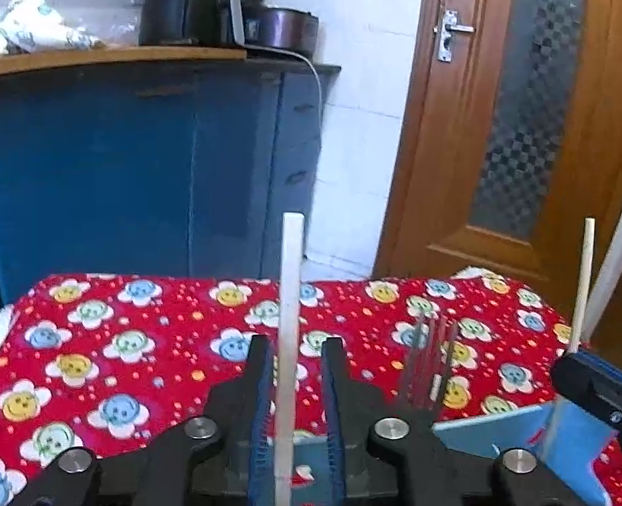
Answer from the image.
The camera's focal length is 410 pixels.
Does the spot at (x=388, y=112) sit beyond the 62 centimeters mark from the camera?
Answer: yep
Range to the spot at (x=227, y=314)? Roughly is fine.
Answer: It's 36 centimeters away.
Work out how far the spot at (x=105, y=421) is from the spot at (x=224, y=389). Roughly is fine.
Answer: Approximately 20 centimeters.
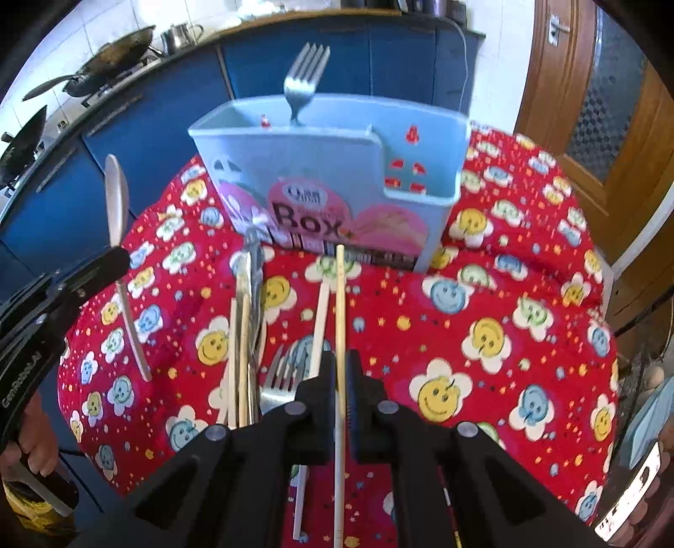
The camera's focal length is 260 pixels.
Does the spot at (x=501, y=291) sit beyond the 8.4 centimeters mark from the camera?
Answer: yep
Range to the spot at (x=453, y=93)? Roughly is fine.
Answer: It's 90 centimeters away.
Work out how far the spot at (x=501, y=291) is from the spot at (x=431, y=323). Roughly is fine.
Answer: Approximately 7 centimeters.
